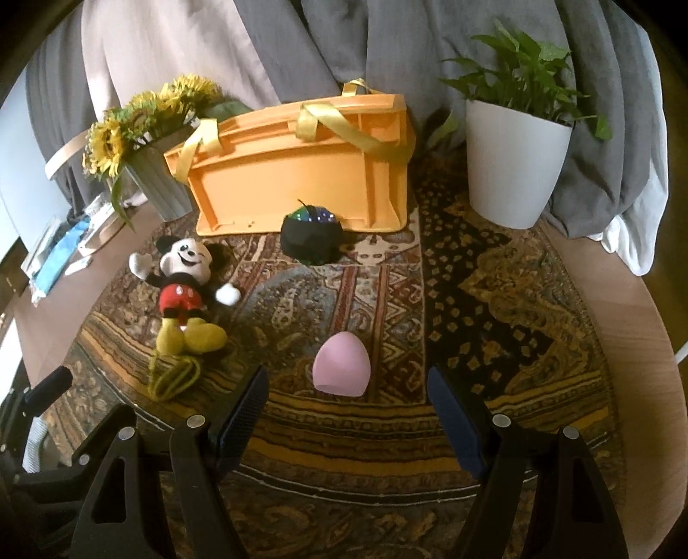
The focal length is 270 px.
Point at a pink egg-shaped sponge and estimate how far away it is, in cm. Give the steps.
Position in the image: (342, 361)
Endpoints: (314, 361), (370, 366)
Size in the image = sqrt((370 - 314)^2 + (366 - 361)^2) = 56 px
Actual size ≈ 3.7 cm
Depth = focal length * actual size / size in the image = 270 * 3.7 / 56 = 17.8 cm
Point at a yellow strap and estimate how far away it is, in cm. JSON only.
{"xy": [204, 138], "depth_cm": 21.8}
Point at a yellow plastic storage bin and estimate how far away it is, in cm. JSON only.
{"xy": [244, 189], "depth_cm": 28.5}
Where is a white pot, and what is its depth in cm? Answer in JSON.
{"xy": [517, 152], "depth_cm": 21.4}
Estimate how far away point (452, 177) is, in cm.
38.5
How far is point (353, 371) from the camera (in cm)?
16.0
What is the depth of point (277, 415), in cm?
17.2
